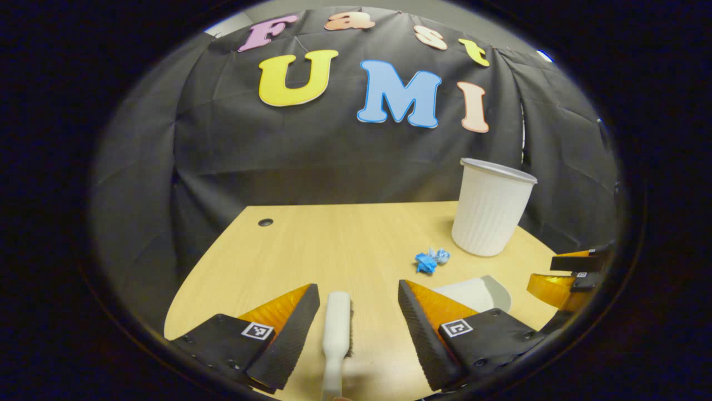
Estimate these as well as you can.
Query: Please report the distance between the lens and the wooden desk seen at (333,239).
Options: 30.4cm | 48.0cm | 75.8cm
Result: 48.0cm
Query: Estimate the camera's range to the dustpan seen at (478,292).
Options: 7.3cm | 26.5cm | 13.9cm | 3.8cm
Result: 26.5cm
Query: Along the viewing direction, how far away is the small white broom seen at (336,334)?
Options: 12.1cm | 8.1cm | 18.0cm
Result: 18.0cm
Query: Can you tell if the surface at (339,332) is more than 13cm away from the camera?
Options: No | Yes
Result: Yes
